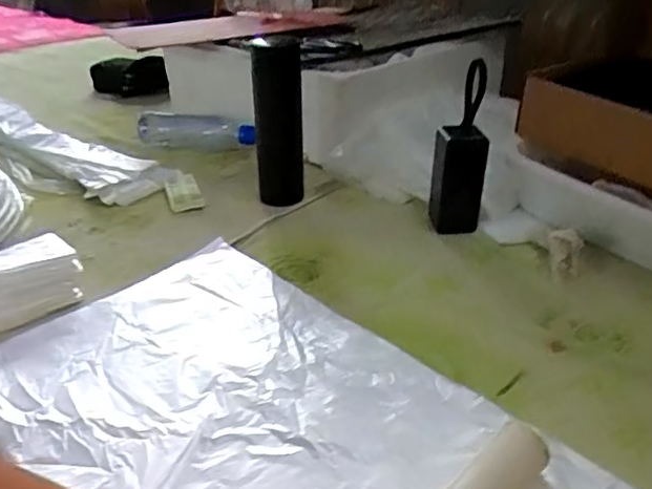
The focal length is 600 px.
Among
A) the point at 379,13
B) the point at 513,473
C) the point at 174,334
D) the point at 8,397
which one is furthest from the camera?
the point at 379,13

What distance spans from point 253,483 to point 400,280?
0.971ft

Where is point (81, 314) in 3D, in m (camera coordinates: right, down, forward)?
(-0.250, 0.071, 0.612)

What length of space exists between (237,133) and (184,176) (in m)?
0.153

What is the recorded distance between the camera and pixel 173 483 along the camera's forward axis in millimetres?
440

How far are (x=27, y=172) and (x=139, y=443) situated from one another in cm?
63.2

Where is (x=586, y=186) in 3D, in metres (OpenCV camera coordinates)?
(0.306, -0.068, 0.700)

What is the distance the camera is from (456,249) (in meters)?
0.738

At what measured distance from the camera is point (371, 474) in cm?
44.4

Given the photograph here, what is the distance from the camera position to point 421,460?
45.3 cm

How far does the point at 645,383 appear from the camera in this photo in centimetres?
53.6

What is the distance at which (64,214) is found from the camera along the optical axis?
2.706ft

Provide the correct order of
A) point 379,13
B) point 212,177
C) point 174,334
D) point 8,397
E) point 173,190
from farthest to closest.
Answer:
point 379,13
point 212,177
point 173,190
point 174,334
point 8,397

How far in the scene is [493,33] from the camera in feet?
3.425

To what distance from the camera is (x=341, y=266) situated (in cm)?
71.0

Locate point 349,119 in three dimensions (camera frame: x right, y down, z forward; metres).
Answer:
(0.034, -0.183, 0.873)

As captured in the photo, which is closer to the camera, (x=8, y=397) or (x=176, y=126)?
(x=8, y=397)

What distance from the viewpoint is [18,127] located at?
3.417 ft

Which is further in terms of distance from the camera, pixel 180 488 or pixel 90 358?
pixel 90 358

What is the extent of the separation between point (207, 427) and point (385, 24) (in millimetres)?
907

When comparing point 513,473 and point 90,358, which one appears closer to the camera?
point 513,473

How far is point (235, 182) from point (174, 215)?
5.98 inches

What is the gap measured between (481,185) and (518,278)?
0.447 ft
